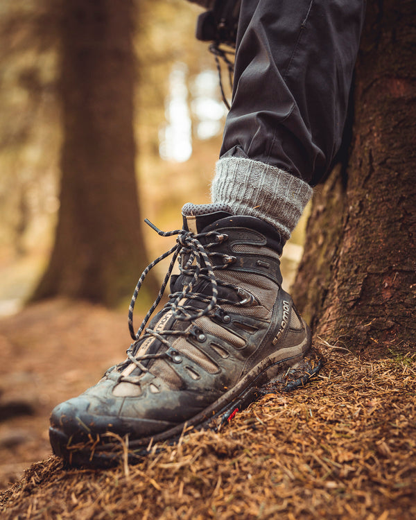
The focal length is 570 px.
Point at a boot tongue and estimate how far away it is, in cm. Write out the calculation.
Pixel: (203, 215)
Opposite edges: (183, 220), (230, 209)
Apparent span = sqrt((230 - 183)^2 + (220 - 209)^2) = 48 px
Real span ≈ 5.2 cm
Distance from the camera = focal length * real span / apparent span = 570 * 5.2 / 48 = 61.8 cm
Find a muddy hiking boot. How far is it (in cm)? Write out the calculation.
Pixel: (195, 345)
Opposite edges: (89, 462), (281, 247)
Apparent span = sqrt((281 - 89)^2 + (462 - 247)^2) = 288 px
Real span ≈ 29.1 cm
Distance from the camera = focal length * real span / apparent span = 570 * 29.1 / 288 = 57.6 cm
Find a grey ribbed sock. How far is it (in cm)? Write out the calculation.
Pixel: (261, 192)
Opposite edges: (215, 173), (303, 209)
Apparent span = sqrt((303 - 215)^2 + (209 - 173)^2) = 95 px
Real span ≈ 10.2 cm
Distance from the camera = focal length * real span / apparent span = 570 * 10.2 / 95 = 61.2 cm
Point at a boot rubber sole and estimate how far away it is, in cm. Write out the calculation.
Pixel: (203, 420)
Opposite edges: (66, 462), (322, 362)
Apparent span = sqrt((322 - 66)^2 + (462 - 362)^2) = 275 px
Real span ≈ 26.5 cm
Distance from the camera = focal length * real span / apparent span = 570 * 26.5 / 275 = 54.9 cm
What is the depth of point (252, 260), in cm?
60.5
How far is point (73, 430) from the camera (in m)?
0.511
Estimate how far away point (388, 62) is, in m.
0.720
